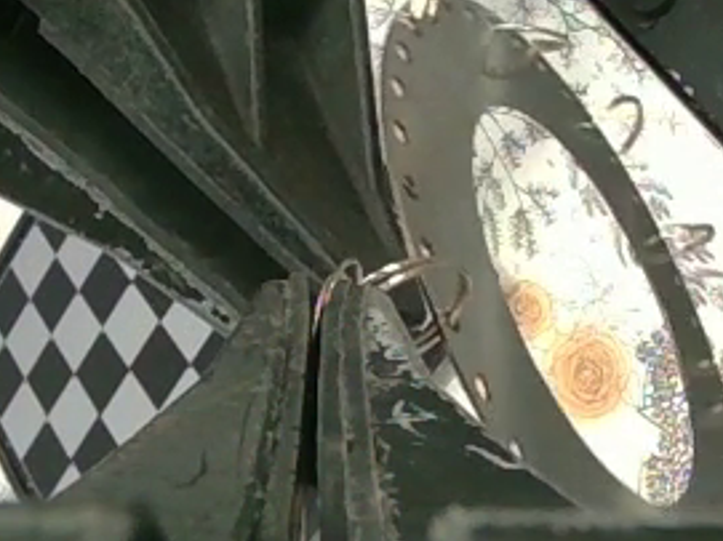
Along the camera's viewing axis, the spot at pixel <710, 14> is 48.4 centimeters out.
Between the spot at pixel <542, 441> and the spot at pixel <369, 369>, the one that lies farther from the camera is the spot at pixel <542, 441>.
Seen from the camera, the spot at pixel <596, 54> lies at a depth of 52.0 centimeters.
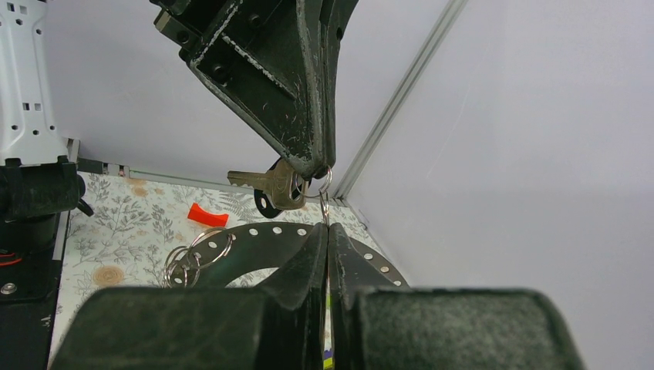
Along the camera's viewing axis, the spot at pixel <465, 268> is 76.8 centimeters out.
Between the spot at pixel <227, 53> and the spot at pixel <606, 243>, the one that lies farther from the camera is the spot at pixel <606, 243>.
Seen from the camera, the spot at pixel <464, 170> lies at a depth of 80.0 centimeters.
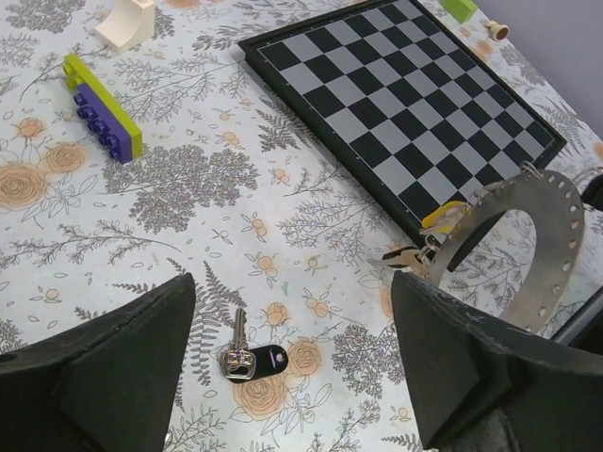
Along the camera's viewing axis, the spot at pixel <366, 274> is 36.6 centimeters out.
Between the spot at pixel <477, 108> and the spot at pixel <125, 204>, the one that lies farther from the camera is the spot at pixel <477, 108>.
Seen from the camera, the spot at pixel <389, 53> lies at a depth of 50.4 centimeters.
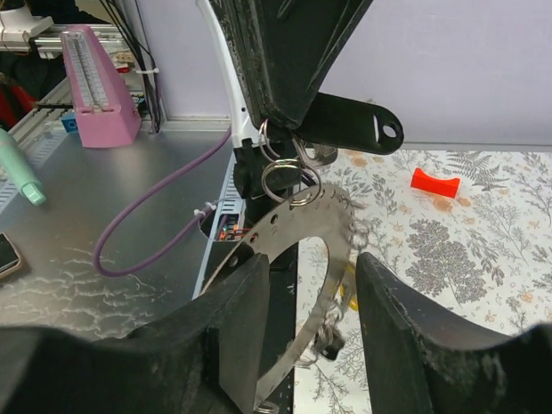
Along the camera's viewing axis, the spot at pixel <158, 196> is 65.2 centimeters out.
Between the spot at pixel <82, 213> and the spot at pixel <102, 277>, the one that lies farther from the camera is the spot at pixel <82, 213>.
Seen from the camera, the spot at pixel <20, 157> lies at a depth of 70.2 centimeters.
